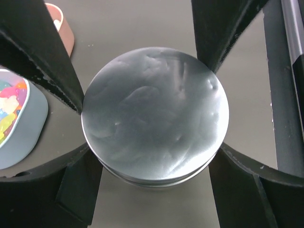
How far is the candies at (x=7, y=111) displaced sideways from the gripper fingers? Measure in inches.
left: 6.6 in
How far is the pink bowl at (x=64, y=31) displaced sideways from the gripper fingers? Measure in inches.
left: 4.6 in
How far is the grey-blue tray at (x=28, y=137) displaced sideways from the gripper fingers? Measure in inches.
left: 5.2 in
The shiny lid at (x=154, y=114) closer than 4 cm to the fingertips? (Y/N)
N
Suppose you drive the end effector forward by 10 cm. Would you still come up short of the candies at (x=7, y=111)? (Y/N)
N
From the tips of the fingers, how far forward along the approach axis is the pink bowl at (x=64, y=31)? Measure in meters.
around 0.150 m
